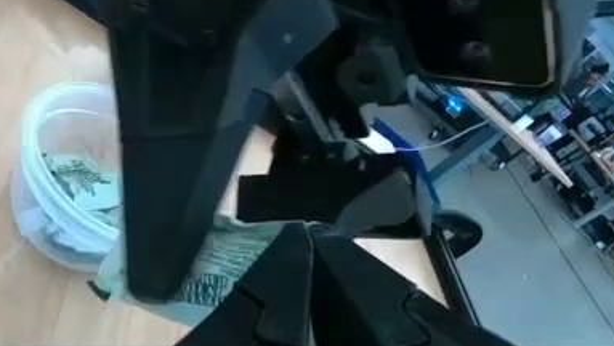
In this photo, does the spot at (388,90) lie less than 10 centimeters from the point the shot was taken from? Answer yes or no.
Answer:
No.
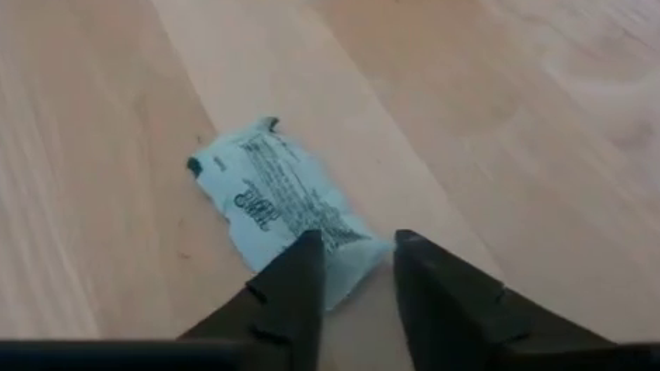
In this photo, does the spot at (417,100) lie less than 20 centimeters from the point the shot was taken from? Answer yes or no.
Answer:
Yes.
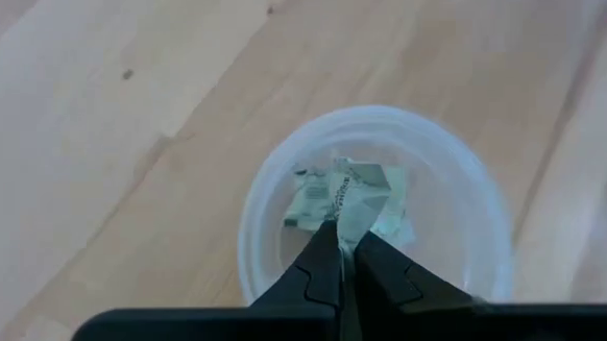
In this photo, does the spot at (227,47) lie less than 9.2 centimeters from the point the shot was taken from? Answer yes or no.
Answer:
No.
